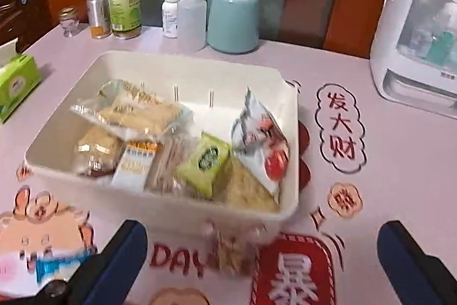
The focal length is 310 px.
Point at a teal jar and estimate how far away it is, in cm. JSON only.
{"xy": [234, 14], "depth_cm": 56.3}
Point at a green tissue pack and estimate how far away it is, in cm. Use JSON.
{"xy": [6, 76], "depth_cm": 40.2}
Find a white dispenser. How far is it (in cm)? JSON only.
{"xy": [448, 28], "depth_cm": 46.9}
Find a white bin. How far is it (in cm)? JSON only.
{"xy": [211, 88], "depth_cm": 47.1}
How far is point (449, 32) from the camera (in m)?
0.472
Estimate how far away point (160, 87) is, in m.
0.478
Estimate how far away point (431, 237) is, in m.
0.370
